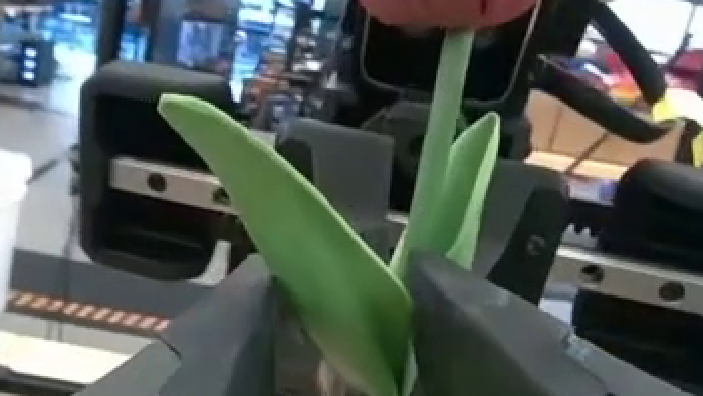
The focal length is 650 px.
If the gripper has to avoid the green stem at <454, 53>, which way should it move vertically in the image, up or down?
(A) up
(B) down
B
Can you confirm whether the gripper is to the right of the green stem at <454, 53>?
(A) No
(B) Yes
A
